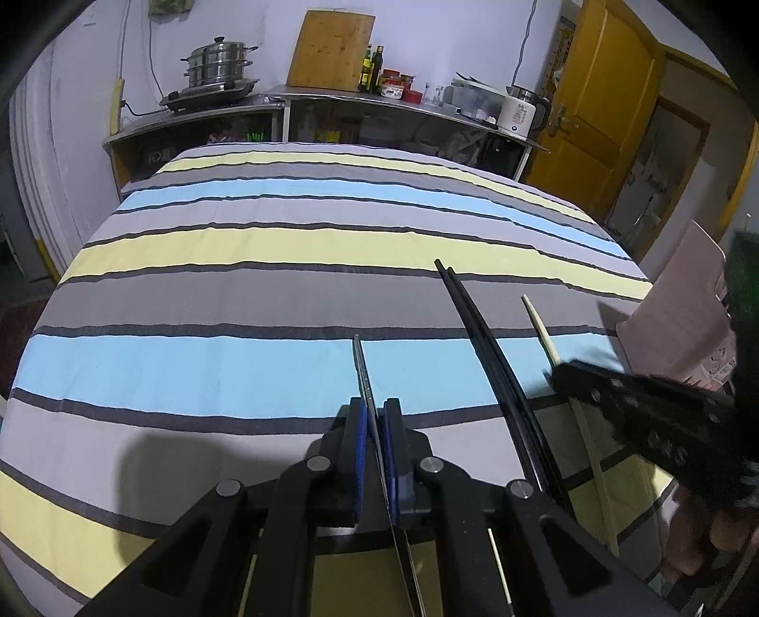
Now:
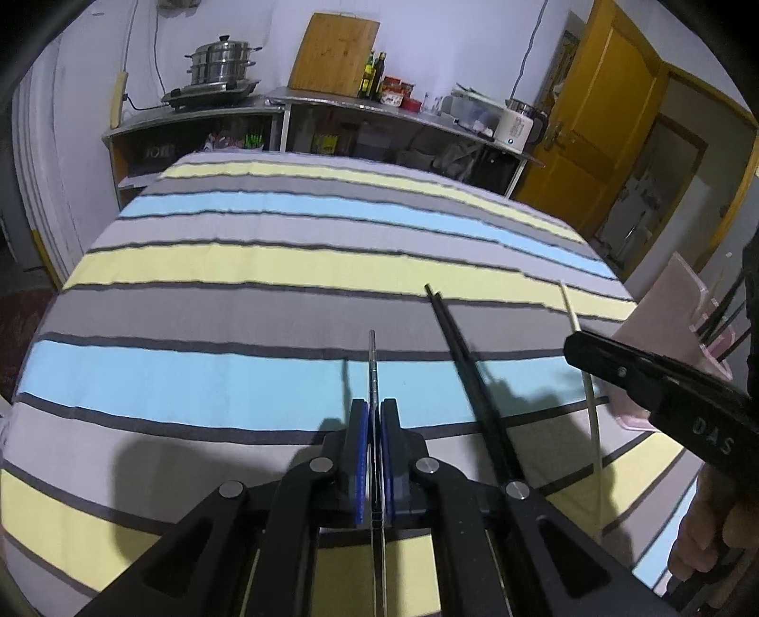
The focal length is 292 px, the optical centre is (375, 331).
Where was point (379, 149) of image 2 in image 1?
[383, 142]
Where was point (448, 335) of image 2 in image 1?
[463, 311]
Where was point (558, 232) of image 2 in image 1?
[568, 213]
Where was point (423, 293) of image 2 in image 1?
[434, 268]
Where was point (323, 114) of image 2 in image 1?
[323, 109]
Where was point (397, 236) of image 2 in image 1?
[403, 213]
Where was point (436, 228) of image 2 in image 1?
[444, 206]
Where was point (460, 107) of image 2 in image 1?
[461, 96]
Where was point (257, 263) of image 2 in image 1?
[255, 243]
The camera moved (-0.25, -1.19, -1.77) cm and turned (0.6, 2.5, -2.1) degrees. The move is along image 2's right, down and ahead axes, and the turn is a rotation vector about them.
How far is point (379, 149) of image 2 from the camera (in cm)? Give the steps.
Match in image 1: (383, 142)
Lens distortion: too large to triangulate
Depth ≈ 119.5 cm
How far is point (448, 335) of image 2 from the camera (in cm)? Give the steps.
Match in image 1: (463, 311)
Lens distortion: small
Without the rotation = (463, 311) rotated by (-0.6, -2.5, 2.1) degrees = (450, 317)
Shift in y = 317 − 335 = -18 px
Pixels from centre = 317 − 331 = -14 px
Depth = (focal length × move down − pixels from centre × move ahead) / shift = (292 × (-1.19) − (-14) × (-1.77)) / (-18) = (-347.48 − 24.78) / (-18) = -372.26 / (-18) = 20.7 cm
